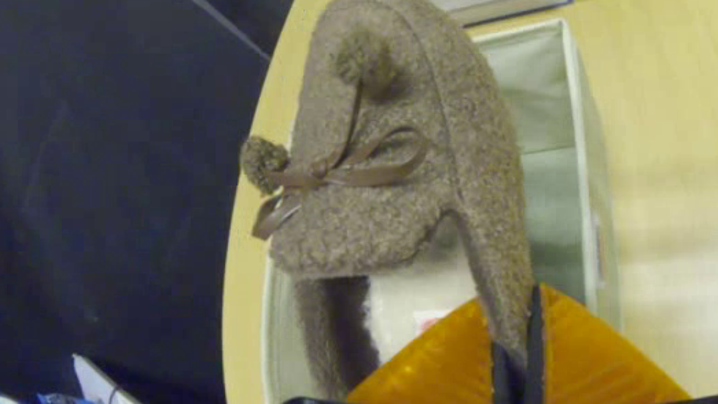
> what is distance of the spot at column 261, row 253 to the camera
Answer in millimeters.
548 mm
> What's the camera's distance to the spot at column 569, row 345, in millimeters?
105 mm
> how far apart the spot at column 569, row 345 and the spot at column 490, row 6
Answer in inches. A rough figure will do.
18 in
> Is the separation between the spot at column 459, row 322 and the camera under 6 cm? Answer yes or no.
no
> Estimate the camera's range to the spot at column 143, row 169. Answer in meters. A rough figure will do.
0.84 m
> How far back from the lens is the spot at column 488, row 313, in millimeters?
123 mm
